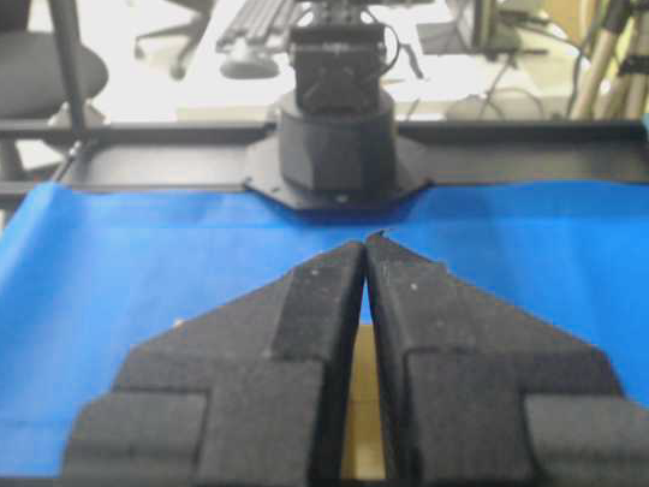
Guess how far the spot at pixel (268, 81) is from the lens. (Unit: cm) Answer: about 143.1 cm
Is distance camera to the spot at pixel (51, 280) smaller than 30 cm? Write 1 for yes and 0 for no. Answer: 0
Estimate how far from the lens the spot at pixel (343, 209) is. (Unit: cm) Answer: about 77.3 cm
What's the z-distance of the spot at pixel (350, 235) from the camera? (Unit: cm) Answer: about 74.8 cm
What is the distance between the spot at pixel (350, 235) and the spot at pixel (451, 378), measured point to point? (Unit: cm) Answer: about 65.9 cm
